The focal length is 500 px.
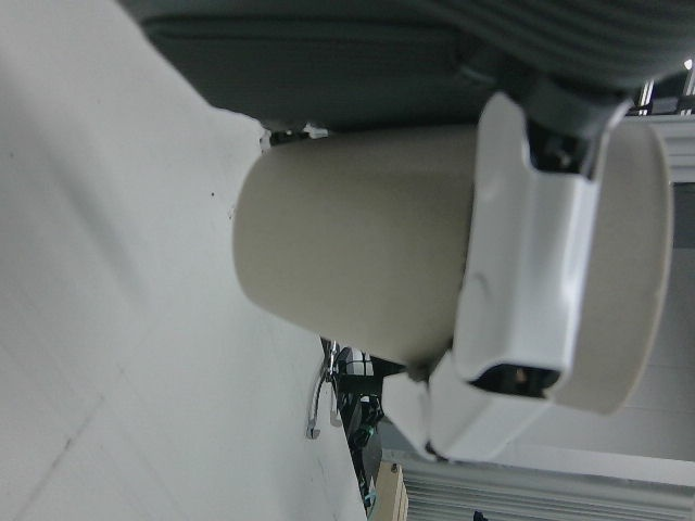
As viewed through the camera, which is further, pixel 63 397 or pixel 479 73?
pixel 63 397

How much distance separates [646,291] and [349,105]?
2.61 inches

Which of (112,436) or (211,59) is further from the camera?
(112,436)

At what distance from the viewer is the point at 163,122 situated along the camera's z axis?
389mm

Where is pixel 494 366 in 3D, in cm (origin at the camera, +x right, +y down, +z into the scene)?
(2.3, 1.7, 8.1)

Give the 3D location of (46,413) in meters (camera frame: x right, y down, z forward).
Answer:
(-0.181, 0.092, 0.298)

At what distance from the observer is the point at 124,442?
1.225ft

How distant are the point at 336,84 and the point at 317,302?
5.3 cm

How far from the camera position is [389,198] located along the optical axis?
110 millimetres

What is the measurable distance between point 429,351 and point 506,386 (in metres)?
0.033

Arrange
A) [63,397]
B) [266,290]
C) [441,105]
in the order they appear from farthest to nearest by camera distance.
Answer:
[63,397] > [266,290] > [441,105]

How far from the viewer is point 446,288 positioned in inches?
4.21

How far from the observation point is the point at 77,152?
1.010 ft

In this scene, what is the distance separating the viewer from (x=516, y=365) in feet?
0.261

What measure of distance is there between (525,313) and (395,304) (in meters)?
0.039

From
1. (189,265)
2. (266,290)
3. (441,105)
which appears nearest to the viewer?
(441,105)

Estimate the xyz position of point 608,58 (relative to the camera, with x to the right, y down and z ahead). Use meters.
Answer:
(0.032, -0.024, 0.061)

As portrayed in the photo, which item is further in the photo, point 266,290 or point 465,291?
point 266,290

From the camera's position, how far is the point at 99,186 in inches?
12.92

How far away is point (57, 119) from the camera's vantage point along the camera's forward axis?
0.951 feet

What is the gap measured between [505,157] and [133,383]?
0.372 metres

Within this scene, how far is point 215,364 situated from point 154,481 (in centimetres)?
12.2

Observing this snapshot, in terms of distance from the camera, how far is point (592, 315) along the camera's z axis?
0.309ft
